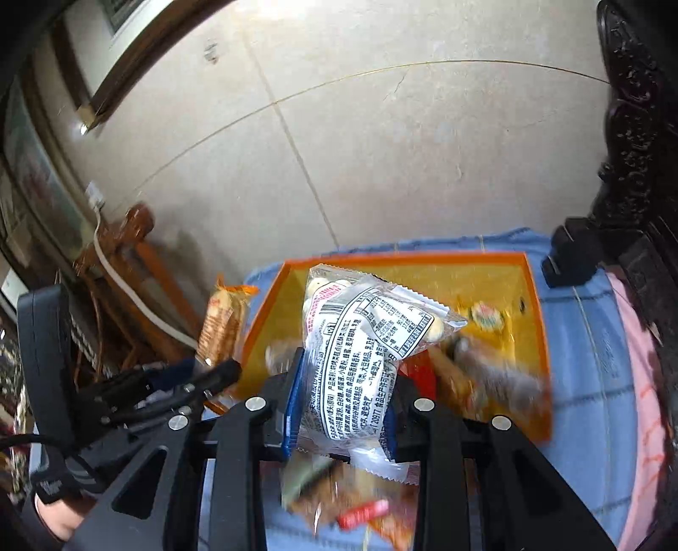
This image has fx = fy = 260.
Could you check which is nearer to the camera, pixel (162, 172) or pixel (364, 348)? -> pixel (364, 348)
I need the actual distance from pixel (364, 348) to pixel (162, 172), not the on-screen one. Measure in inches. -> 22.2
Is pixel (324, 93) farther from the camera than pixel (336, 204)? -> no
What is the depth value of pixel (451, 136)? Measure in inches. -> 11.3
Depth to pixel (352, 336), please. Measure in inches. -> 3.6
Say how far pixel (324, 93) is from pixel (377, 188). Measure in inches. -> 6.6
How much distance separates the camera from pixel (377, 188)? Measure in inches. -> 15.0
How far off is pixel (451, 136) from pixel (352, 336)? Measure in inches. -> 13.0
